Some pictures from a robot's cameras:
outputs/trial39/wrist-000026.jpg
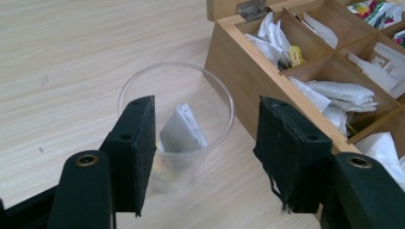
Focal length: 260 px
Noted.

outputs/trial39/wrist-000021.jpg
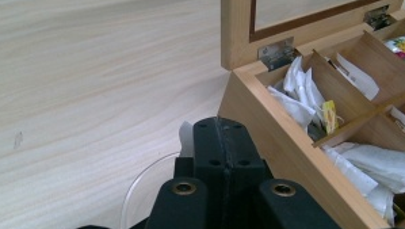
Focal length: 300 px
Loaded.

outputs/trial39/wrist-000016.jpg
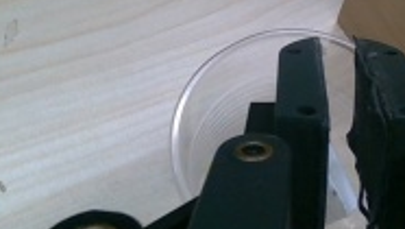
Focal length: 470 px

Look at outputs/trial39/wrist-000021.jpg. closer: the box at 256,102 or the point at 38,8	box at 256,102
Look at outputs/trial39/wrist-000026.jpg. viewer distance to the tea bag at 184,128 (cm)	19.4
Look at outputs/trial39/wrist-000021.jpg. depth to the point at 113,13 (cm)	37.1
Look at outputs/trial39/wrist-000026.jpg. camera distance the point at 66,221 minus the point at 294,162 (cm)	-3.0
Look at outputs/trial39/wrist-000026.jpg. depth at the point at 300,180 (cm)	8.0
